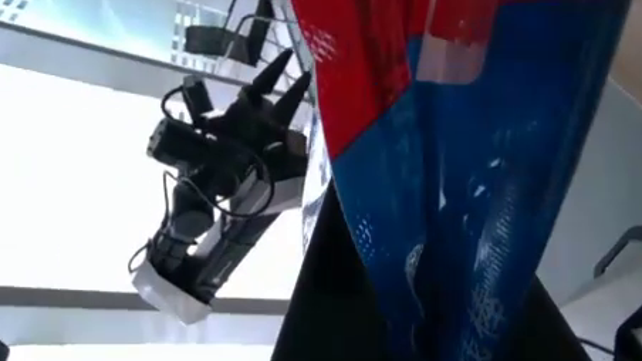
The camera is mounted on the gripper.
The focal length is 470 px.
Work out how far the surface at (260, 178) is from the camera's viewpoint. Measure in inches. Leave out the unit.

24.3

Quick sanity check: the surface at (249, 164) more than 50 inches out from the camera? Yes or no?

No.

Please give distance of the surface at (273, 122) from the surface at (215, 176). Measure in inches. Leave out the unit.

4.0

Can you estimate how far the surface at (249, 164) is from the surface at (337, 340), in inches? Leave out the unit.

21.5

Which object, the surface at (273, 122) or the surface at (337, 340), has more distance to the camera?

surface at (273, 122)

So how far is the surface at (274, 191) from the surface at (227, 238), in inches? Leave out the unit.

3.9

Distance of the surface at (215, 176) from the lens, in inches? Leave out the unit.

24.1

What distance is the surface at (227, 238) from the camera at, in inches? Leave out the unit.

25.9

